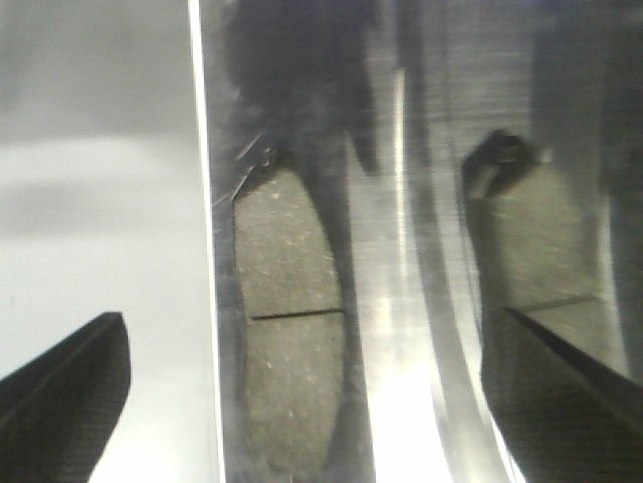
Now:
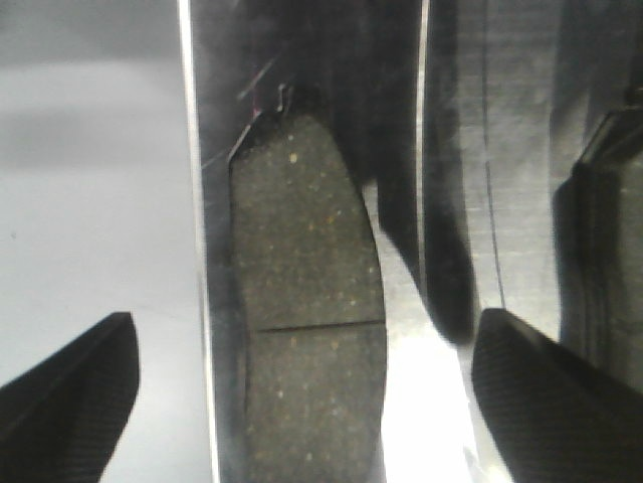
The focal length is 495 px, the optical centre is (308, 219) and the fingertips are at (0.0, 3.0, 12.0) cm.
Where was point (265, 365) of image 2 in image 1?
[258, 343]
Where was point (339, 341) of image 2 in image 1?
[310, 325]
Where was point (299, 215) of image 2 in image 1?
[280, 235]
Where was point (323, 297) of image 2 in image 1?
[298, 292]
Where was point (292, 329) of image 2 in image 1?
[277, 316]
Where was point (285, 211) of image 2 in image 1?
[271, 232]
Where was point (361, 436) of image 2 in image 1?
[328, 396]
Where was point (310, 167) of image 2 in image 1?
[288, 202]
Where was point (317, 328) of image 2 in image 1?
[295, 315]
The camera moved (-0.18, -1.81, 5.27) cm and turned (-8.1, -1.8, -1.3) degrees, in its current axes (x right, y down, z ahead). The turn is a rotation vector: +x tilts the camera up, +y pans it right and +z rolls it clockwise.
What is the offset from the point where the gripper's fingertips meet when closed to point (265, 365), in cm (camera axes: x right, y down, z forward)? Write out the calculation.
Same point in image 1: (258, 343)
Lens distortion: small
Corrected for the turn = (258, 343) rotated by (8.1, 1.8, 1.3) degrees = (273, 270)
Disparity in y = 270 - 365 = -95 px
Pixels from centre = 270 - 219 = 51 px
Depth = (focal length · move down - pixels from centre · move ahead) / disparity = (495 · (-1.81) - 51 · 5.27) / (-95) = (-895.95 - 268.77) / (-95) = -1164.72 / (-95) = 12.3 cm
Right of the camera = (x - centre x) · depth / focal length = (265 - 308) · 12.3 / 495 = -1.1 cm
Down from the camera = (y - centre y) · depth / focal length = (365 - 219) · 12.3 / 495 = 3.6 cm
From the fingertips = (right, down, depth) - fingertips = (-1.1, 3.6, 12.3) - (0.0, 3.0, 12.0) = (-1.1, 0.6, 0.3) cm
Between the fingers? yes
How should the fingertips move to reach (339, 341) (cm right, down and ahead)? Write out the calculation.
Same point in image 1: (310, 325)
Lens distortion: small
Corrected for the turn = (310, 325) rotated by (8.1, 1.8, 1.3) degrees = (324, 254)
Disparity in y = 254 - 341 = -87 px
Pixels from centre = 254 - 219 = 35 px
Depth = (focal length · move down - pixels from centre · move ahead) / disparity = (495 · (-1.81) - 35 · 5.27) / (-87) = (-895.95 - 184.45) / (-87) = -1080.4 / (-87) = 12.4 cm
Right of the camera = (x - centre x) · depth / focal length = (339 - 308) · 12.4 / 495 = 0.8 cm
Down from the camera = (y - centre y) · depth / focal length = (341 - 219) · 12.4 / 495 = 3.1 cm
From the fingertips = (right, down, depth) - fingertips = (0.8, 3.1, 12.4) - (0.0, 3.0, 12.0) = (0.8, 0.1, 0.4) cm
Between the fingers? yes
